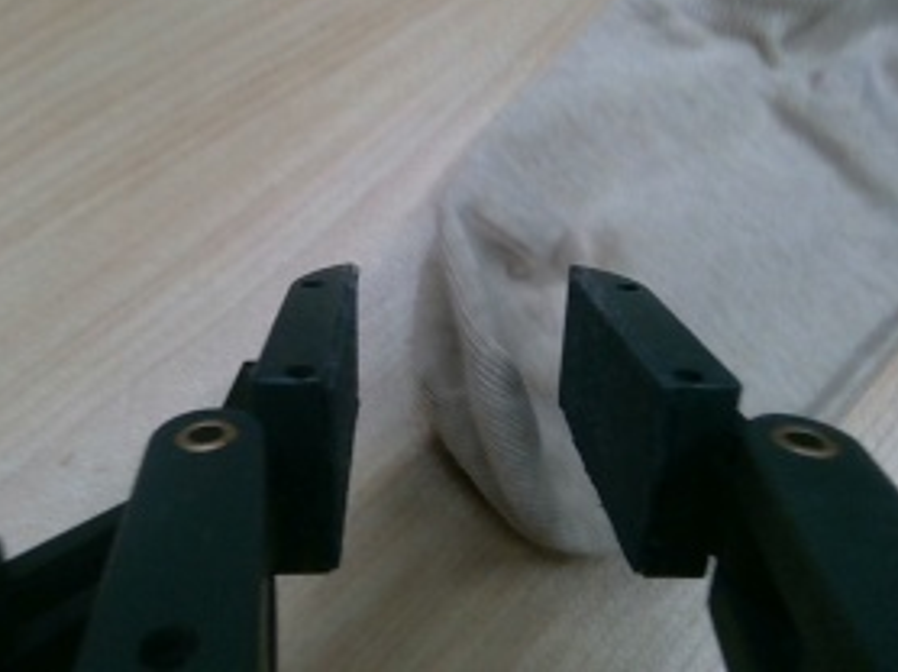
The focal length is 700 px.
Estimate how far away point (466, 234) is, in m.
0.14
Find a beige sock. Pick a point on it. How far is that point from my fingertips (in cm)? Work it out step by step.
Where the fingertips would meet: pixel (454, 331), depth ≈ 11.4 cm
Beige sock: pixel (757, 153), depth ≈ 16.2 cm
Forward = object depth − fingertip depth = 16.2 − 11.4 = 4.8 cm
Right of the fingertips ≈ 7.5 cm
Down from the fingertips ≈ -3.8 cm
Total distance = √(forward² + right² + down²) = √(4.8² + 7.5² + (-3.8)²) = 9.7 cm
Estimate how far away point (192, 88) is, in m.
0.18
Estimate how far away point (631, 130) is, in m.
0.16
